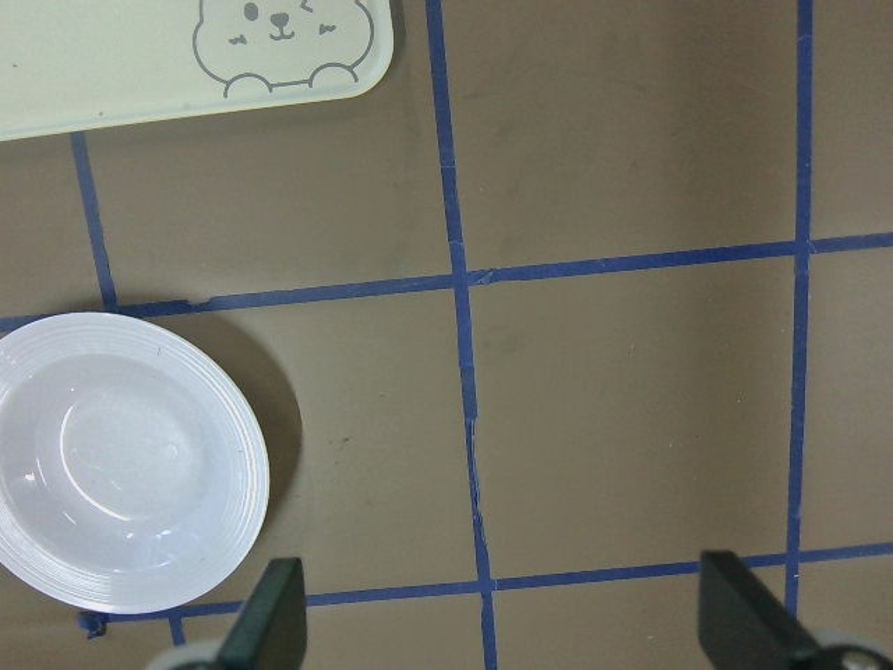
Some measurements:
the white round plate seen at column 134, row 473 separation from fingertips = 40.4 centimetres
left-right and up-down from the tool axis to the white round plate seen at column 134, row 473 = 24.6 centimetres left / 7.4 centimetres down
